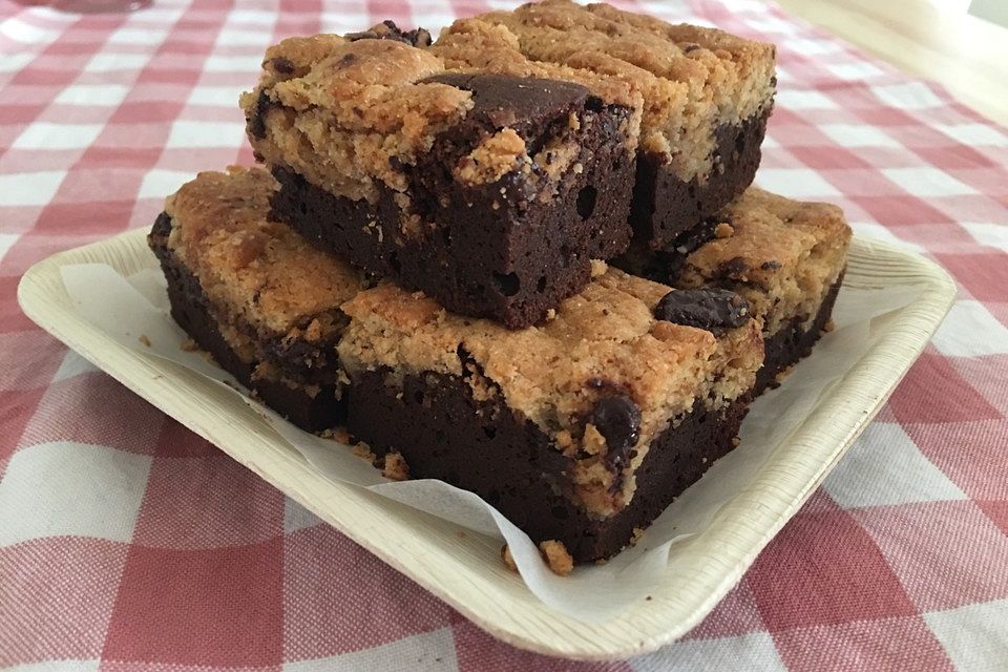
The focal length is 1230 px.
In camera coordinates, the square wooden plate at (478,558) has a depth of 24.9 centimeters.
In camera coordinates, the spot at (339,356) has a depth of 28.3 centimeters.
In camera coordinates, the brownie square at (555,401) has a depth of 24.9 centimeters.
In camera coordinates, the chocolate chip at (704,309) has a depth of 26.9 centimeters.
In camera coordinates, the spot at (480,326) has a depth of 26.3 centimeters.
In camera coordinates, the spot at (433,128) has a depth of 25.6 centimeters.
